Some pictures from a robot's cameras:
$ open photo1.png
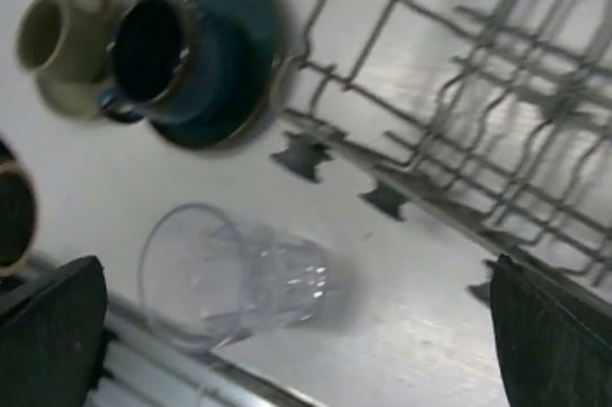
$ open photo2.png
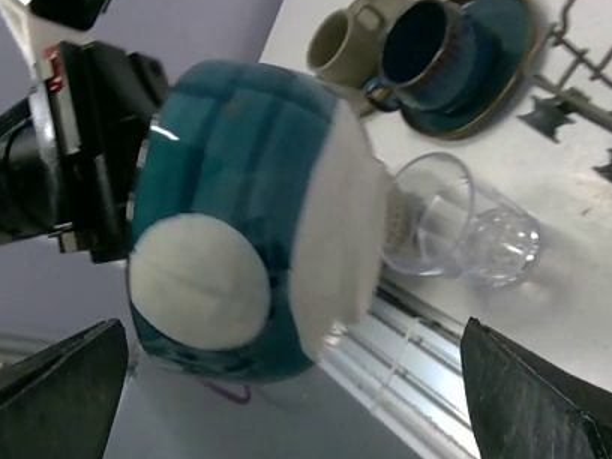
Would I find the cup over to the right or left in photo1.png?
left

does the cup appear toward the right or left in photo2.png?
right

